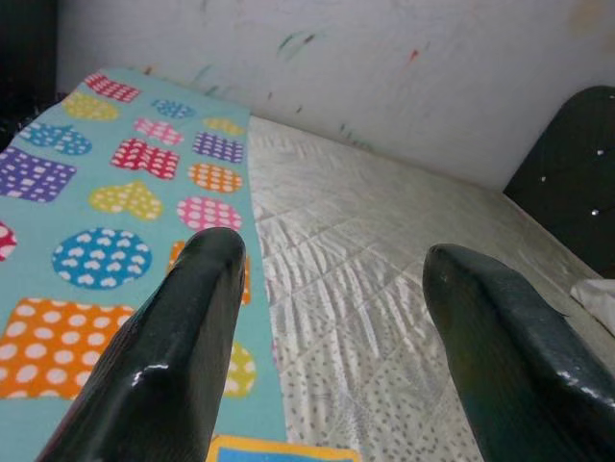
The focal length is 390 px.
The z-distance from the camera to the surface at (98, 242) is 60 cm.
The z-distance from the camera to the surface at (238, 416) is 45 cm.
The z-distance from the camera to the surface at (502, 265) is 8 cm.
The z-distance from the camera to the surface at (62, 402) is 40 cm.
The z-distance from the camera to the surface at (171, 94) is 121 cm.
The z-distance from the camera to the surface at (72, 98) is 93 cm.
